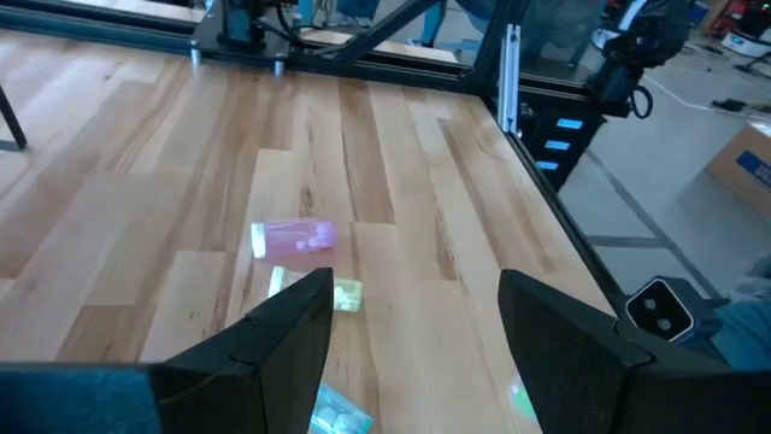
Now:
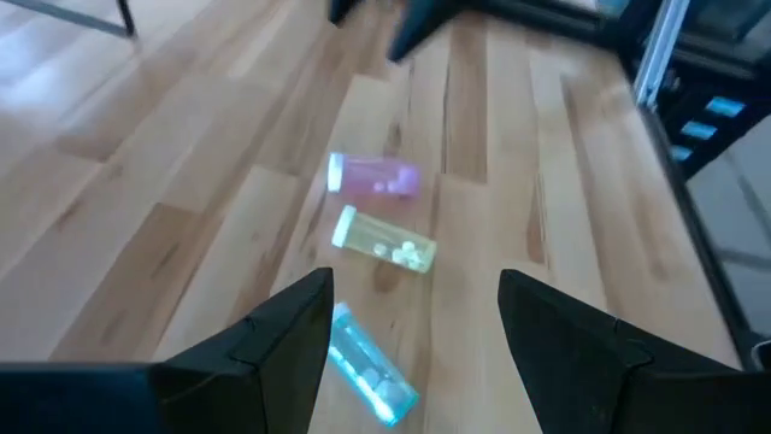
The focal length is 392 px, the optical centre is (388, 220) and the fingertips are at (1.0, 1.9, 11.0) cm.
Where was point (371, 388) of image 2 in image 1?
[330, 424]
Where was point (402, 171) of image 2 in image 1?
[320, 227]
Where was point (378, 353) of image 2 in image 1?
[331, 392]
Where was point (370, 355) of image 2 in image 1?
[324, 395]
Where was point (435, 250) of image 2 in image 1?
[362, 288]
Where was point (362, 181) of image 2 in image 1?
[284, 243]
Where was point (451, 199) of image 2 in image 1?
[367, 242]
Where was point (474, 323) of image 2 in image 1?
[409, 344]
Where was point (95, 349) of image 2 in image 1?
out of view
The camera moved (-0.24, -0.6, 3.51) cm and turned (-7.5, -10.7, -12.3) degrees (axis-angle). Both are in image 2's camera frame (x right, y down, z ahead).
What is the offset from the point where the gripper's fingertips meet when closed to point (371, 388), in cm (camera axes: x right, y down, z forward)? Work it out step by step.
Match in image 1: (330, 424)
Lens distortion: small
With the camera's turn undone = (330, 424) rotated by (7.5, 10.7, 12.3) degrees = (371, 352)
Shift in y = 352 - 388 = -36 px
Pixels from centre = 352 - 220 = 132 px
Depth = (focal length × move down - pixels from centre × move ahead) / shift = (392 × (-0.6) - 132 × 3.51) / (-36) = (-235.2 - 463.32) / (-36) = -698.52 / (-36) = 19.4 cm
Right of the camera = (x - centre x) × depth / focal length = (371 - 388) × 19.4 / 392 = -0.8 cm
Down from the camera = (y - centre y) × depth / focal length = (388 - 220) × 19.4 / 392 = 8.3 cm
From the fingertips = (right, down, depth) - fingertips = (-0.8, 8.3, 19.4) - (1.0, 1.9, 11.0) = (-1.8, 6.4, 8.4) cm
Between the fingers? no
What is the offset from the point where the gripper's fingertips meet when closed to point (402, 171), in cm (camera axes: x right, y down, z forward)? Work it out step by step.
Match in image 1: (320, 227)
Lens distortion: small
With the camera's turn undone = (320, 227) rotated by (7.5, 10.7, 12.3) degrees = (399, 169)
Shift in x = 399 - 402 = -3 px, too small to triangulate
Depth by eye ≈ 28.2 cm
Right of the camera = (x - centre x) × depth / focal length = (402 - 388) × 28.2 / 392 = 1.0 cm
Down from the camera = (y - centre y) × depth / focal length = (171 - 220) × 28.2 / 392 = -3.5 cm
From the fingertips = (right, down, depth) - fingertips = (1.0, -3.5, 28.2) - (1.0, 1.9, 11.0) = (0.0, -5.4, 17.2) cm
Between the fingers? no
